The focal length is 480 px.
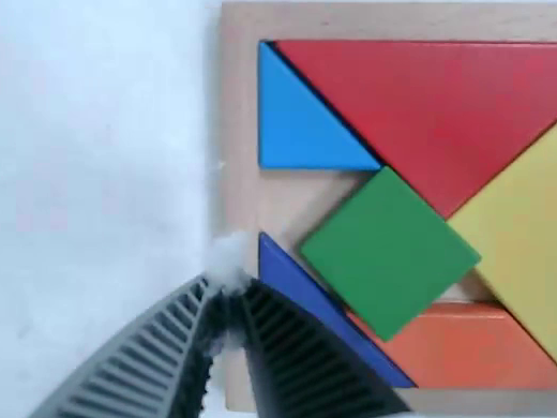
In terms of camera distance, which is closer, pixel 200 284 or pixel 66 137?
pixel 200 284

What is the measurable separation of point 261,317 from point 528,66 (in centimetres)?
9.8

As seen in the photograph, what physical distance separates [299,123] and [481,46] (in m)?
0.053

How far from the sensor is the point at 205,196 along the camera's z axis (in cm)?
14.5

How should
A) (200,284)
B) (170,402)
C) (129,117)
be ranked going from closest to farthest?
(170,402) < (200,284) < (129,117)

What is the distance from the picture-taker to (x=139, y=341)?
0.325 ft

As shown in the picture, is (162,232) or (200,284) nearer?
(200,284)

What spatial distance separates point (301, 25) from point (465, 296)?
96 mm

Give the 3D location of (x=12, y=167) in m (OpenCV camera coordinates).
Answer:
(-0.079, -0.012, 0.141)

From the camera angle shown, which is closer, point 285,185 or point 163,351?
point 163,351

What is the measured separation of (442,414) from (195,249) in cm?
9.4

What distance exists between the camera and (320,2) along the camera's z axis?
0.426 feet

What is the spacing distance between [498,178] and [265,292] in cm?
7.5

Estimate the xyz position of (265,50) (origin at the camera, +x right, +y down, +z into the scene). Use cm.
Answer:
(-0.4, -4.3, 13.0)

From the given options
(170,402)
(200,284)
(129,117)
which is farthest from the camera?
(129,117)

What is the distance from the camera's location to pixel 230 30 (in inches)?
5.16

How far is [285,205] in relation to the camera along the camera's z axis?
145mm

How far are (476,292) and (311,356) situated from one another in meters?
0.079

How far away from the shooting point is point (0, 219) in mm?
144

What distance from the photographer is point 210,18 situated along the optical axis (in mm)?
134

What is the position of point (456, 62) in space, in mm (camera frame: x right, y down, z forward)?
(48, -40, 133)

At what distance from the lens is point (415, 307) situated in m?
0.143

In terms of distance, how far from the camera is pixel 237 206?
0.144 meters
